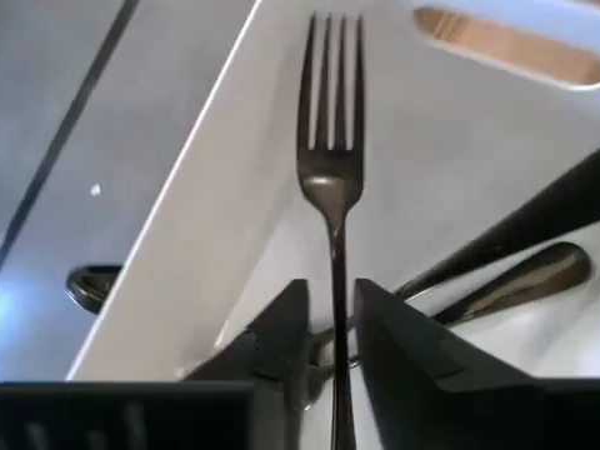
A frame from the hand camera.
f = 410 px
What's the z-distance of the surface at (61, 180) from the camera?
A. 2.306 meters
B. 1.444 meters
B.
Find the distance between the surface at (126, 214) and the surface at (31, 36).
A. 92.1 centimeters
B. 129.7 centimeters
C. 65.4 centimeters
A.
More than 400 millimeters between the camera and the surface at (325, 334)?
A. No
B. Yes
A.
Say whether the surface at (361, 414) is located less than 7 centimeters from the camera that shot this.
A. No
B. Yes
A.
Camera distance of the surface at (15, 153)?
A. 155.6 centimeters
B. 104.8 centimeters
A.
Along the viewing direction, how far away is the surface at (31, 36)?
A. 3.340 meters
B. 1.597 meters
B.
